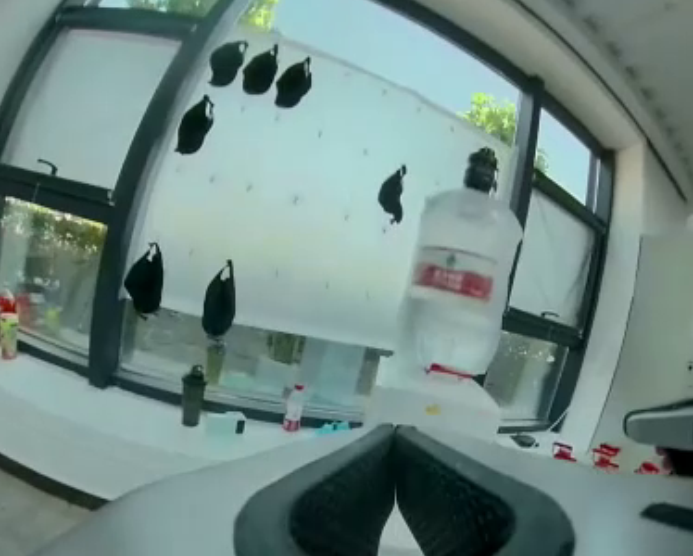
What's the extra depth of the spot at pixel (217, 195) beyond the spot at pixel (473, 421)?
Roughly 21.6 inches.
What's the extra depth of the spot at pixel (604, 160) beyond the spot at pixel (295, 393)?
Roughly 20.7 inches.
What's the extra depth of the spot at pixel (603, 162) beyond the spot at pixel (373, 282)?
Roughly 13.4 inches.
Depth reading at the spot at pixel (291, 89)?
Roughly 43.0 inches.
What's the length of the vector from the spot at pixel (295, 393) to the spot at pixel (373, 282)?
Roughly 22.3 inches.
How far is the spot at pixel (217, 195) located from the spot at pixel (291, 89)?
Roughly 21.5 inches.
